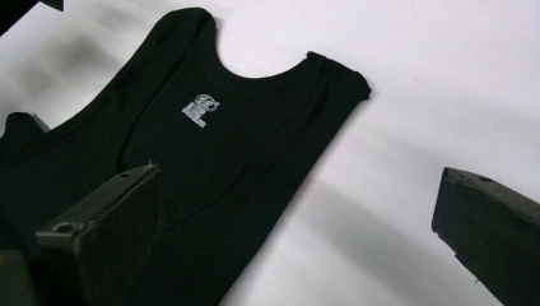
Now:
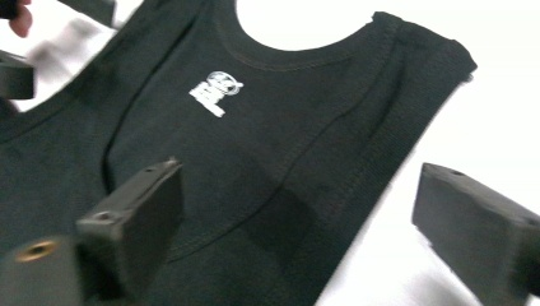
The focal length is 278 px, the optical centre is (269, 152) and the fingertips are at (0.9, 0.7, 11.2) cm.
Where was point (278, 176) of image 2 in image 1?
[240, 166]
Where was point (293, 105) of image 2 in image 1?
[253, 117]
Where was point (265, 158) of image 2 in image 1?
[233, 155]
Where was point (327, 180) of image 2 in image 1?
[271, 167]
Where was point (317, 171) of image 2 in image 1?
[265, 161]
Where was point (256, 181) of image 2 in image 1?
[227, 171]
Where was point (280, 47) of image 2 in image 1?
[246, 76]
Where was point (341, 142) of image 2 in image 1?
[281, 142]
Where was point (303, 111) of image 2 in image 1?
[259, 122]
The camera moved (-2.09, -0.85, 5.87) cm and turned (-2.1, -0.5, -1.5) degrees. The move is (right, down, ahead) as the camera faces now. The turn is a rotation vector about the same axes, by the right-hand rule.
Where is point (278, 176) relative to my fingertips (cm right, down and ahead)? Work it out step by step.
Match in image 1: (240, 166)
Lens distortion: small
Without the rotation = (240, 166) rotated by (2.1, 0.5, 1.5) degrees = (242, 155)
Shift in x = 242 - 278 = -36 px
Pixels from centre = 242 - 269 = -27 px
Depth = (focal length · move right - pixels from centre · move ahead) / shift = (278 · (-2.09) - (-27) · 5.87) / (-36) = (-581.02 - (-158.49)) / (-36) = -422.53 / (-36) = 11.7 cm
Right of the camera = (x - centre x) · depth / focal length = (278 - 269) · 11.7 / 278 = 0.4 cm
Down from the camera = (y - centre y) · depth / focal length = (176 - 152) · 11.7 / 278 = 1.0 cm
Offset = (right, down, depth) - fingertips = (0.4, 1.0, 11.7) - (0.9, 0.7, 11.2) = (-0.5, 0.3, 0.5) cm
Between the fingers? yes
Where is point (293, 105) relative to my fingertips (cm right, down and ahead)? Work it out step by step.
Match in image 1: (253, 117)
Lens distortion: small
Without the rotation = (253, 117) rotated by (2.1, 0.5, 1.5) degrees = (256, 106)
Shift in x = 256 - 293 = -37 px
Pixels from centre = 256 - 269 = -13 px
Depth = (focal length · move right - pixels from centre · move ahead) / shift = (278 · (-2.09) - (-13) · 5.87) / (-37) = (-581.02 - (-76.31)) / (-37) = -504.71 / (-37) = 13.6 cm
Right of the camera = (x - centre x) · depth / focal length = (293 - 269) · 13.6 / 278 = 1.2 cm
Down from the camera = (y - centre y) · depth / focal length = (105 - 152) · 13.6 / 278 = -2.3 cm
Offset = (right, down, depth) - fingertips = (1.2, -2.3, 13.6) - (0.9, 0.7, 11.2) = (0.3, -3.0, 2.4) cm
Between the fingers? no
